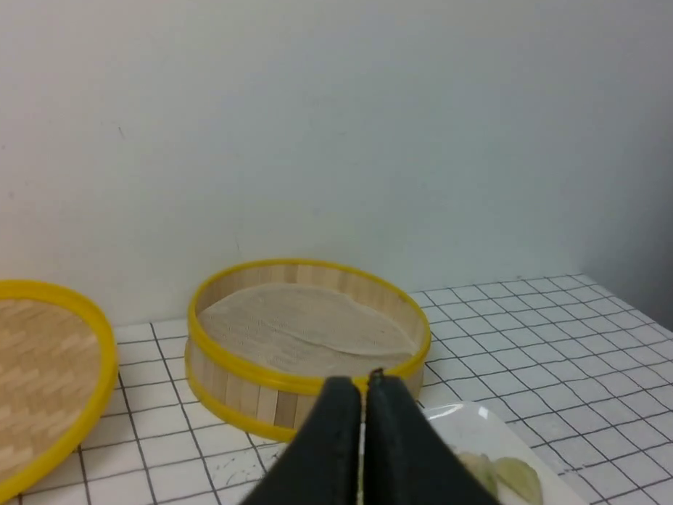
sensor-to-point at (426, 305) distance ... 91.4 centimetres
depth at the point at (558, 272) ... 101.8 centimetres
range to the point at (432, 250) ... 88.5 centimetres
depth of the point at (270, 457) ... 59.3 centimetres
